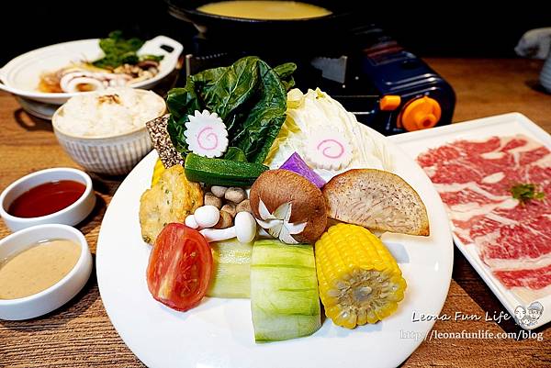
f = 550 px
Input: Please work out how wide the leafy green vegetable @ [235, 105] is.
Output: 92 millimeters
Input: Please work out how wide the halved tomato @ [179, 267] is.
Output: 40 millimeters
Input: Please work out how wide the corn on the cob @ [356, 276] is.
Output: 49 millimeters
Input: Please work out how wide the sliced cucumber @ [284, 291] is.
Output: 41 millimeters
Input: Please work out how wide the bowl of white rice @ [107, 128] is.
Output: 96 millimeters
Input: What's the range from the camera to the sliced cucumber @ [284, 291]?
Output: 342 millimeters
